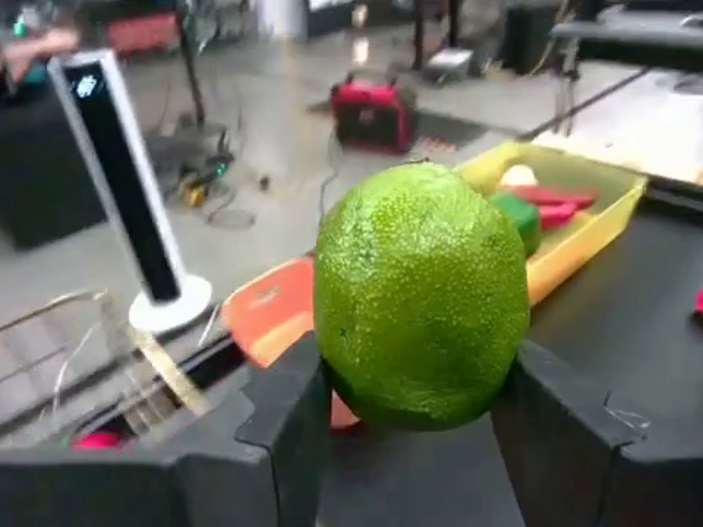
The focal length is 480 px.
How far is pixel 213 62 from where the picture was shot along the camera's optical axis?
4871 mm

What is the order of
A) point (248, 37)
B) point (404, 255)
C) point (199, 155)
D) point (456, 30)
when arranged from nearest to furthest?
point (404, 255) < point (199, 155) < point (456, 30) < point (248, 37)

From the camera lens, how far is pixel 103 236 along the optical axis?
7.721 feet

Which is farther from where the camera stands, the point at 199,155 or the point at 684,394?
the point at 199,155

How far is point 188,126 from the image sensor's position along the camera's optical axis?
333.0 cm

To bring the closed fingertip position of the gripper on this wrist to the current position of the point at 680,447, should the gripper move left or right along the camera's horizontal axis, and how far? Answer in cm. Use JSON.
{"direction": "right", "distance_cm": 2.6}

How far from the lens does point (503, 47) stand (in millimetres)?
4120

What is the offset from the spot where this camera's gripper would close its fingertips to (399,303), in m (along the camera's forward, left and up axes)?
(-0.030, 0.006, 0.013)

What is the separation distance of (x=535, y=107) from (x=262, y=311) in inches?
139.88

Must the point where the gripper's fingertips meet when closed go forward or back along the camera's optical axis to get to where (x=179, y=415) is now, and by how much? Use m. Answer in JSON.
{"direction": "forward", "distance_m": 0.277}

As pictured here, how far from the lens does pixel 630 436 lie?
58 mm

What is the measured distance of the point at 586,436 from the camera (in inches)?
2.45

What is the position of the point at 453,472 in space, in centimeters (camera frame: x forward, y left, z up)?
(33.0, -7.2, -14.7)

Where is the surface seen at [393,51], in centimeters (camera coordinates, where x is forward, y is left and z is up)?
(478.8, -42.5, 213.9)

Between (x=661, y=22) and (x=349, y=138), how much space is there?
90.62 inches

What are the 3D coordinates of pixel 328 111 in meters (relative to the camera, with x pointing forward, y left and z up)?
(3.721, 0.174, 1.183)

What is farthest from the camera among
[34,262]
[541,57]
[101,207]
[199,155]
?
[541,57]

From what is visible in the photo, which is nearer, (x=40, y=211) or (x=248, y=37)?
(x=40, y=211)

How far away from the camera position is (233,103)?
410.0 cm

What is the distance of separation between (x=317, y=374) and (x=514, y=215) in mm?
442

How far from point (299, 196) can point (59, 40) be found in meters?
1.665

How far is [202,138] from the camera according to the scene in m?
3.247

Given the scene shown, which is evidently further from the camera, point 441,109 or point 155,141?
point 441,109

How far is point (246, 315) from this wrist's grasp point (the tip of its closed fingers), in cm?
33.7

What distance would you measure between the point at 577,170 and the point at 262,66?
16.568 feet

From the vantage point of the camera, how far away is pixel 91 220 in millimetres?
2488

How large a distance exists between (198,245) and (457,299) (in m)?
2.296
